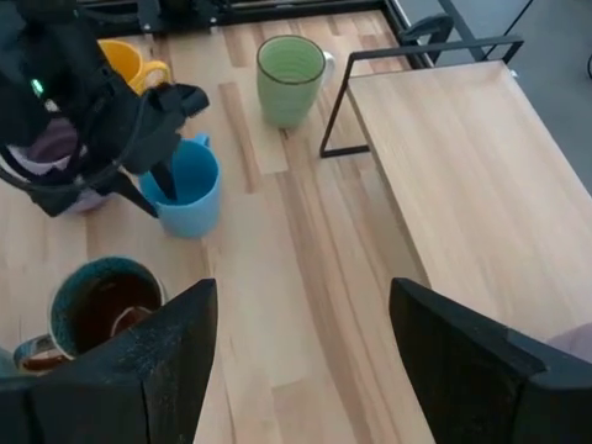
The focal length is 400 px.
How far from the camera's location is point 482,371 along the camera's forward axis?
0.069m

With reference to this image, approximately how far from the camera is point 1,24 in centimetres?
23.1

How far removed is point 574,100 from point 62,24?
2.259m

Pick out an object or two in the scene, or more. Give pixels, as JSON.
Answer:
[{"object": "blue mug", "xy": [185, 189]}]

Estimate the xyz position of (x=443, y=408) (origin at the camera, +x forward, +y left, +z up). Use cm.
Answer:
(8.2, -3.0, -3.8)

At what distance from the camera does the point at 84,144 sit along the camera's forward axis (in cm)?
32.6

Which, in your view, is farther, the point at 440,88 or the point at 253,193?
the point at 253,193

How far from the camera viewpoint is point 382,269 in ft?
1.672

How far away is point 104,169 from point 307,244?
0.271 m

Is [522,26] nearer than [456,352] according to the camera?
No

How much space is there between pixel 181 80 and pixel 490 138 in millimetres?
442

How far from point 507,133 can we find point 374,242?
19.3 cm

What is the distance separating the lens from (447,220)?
0.380 meters

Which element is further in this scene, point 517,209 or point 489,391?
point 517,209

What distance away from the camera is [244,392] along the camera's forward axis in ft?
1.394

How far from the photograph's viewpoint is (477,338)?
0.236ft

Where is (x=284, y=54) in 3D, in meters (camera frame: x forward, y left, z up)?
(0.537, 0.016, 0.224)

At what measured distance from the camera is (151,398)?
6.0 cm
